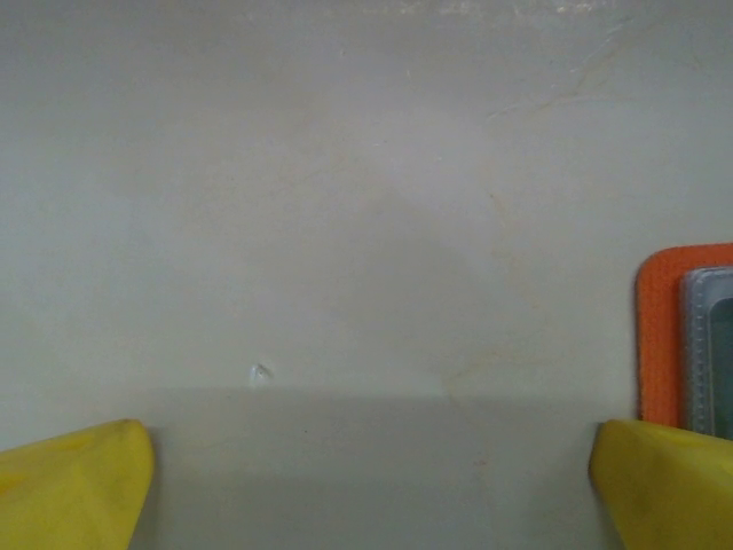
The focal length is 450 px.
the surface at [337, 128] → the surface at [630, 47] length:
6 cm
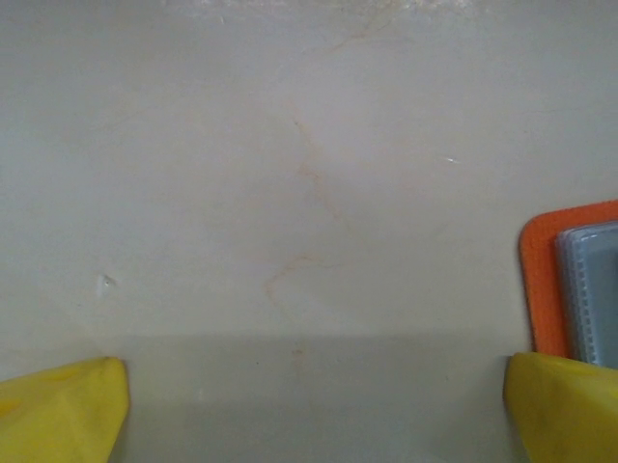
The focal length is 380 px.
the surface at [502, 324] → the surface at [89, 84] length:
11 cm
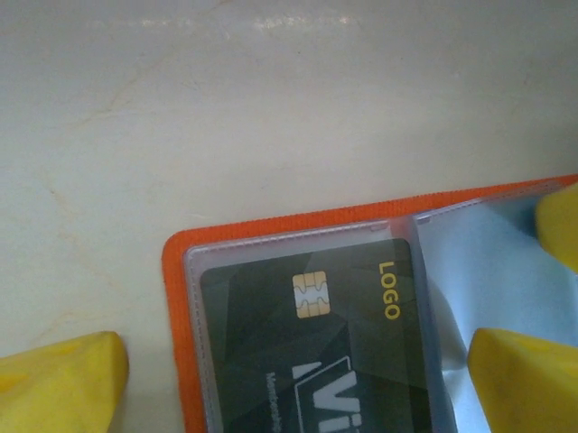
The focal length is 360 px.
the surface at [143, 67] → the surface at [551, 384] length:
11 cm
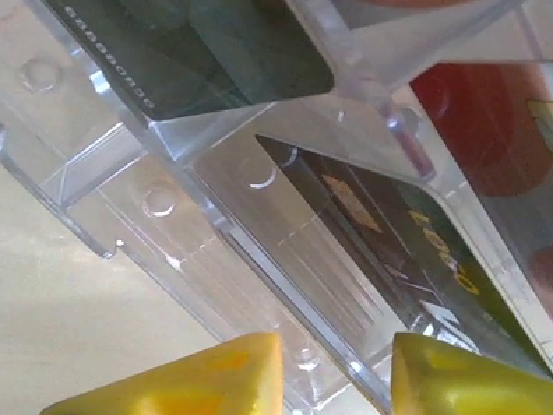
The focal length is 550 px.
the surface at [94, 23] → the surface at [147, 159] length:
5 cm
